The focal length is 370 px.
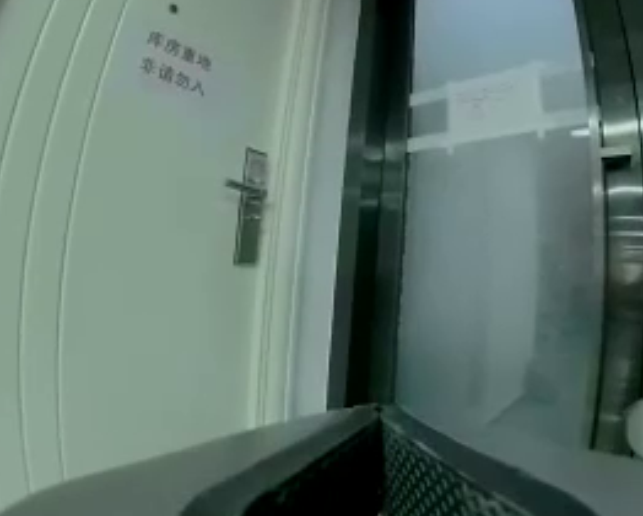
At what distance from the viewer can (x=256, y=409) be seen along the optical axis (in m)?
1.053

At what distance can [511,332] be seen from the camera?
948 millimetres

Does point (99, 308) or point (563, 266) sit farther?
point (563, 266)

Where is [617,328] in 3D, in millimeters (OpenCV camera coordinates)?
(721, 187, 739)

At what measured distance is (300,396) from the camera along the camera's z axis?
1138mm

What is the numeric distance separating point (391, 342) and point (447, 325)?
211 mm

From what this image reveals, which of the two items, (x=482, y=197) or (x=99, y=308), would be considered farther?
(x=482, y=197)

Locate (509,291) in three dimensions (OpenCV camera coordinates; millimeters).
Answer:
(528, 100, 964)

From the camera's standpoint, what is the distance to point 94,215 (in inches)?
29.38

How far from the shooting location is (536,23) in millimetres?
929

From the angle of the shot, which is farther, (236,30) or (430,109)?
(430,109)

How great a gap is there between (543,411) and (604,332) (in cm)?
27.5

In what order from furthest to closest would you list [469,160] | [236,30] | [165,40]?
1. [469,160]
2. [236,30]
3. [165,40]

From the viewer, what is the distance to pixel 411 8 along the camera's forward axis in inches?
50.00

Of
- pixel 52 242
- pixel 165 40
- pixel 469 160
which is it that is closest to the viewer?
pixel 52 242

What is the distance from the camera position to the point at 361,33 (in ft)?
4.242

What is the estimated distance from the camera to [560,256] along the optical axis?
2.847 feet

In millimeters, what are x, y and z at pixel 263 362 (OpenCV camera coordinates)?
(-167, 298, 1054)

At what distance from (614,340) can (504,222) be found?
1.458 feet

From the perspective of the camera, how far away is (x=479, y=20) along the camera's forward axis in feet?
3.513

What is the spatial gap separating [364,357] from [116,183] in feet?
2.985

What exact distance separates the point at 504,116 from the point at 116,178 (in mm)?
1072

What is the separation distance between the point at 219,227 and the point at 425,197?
25.85 inches
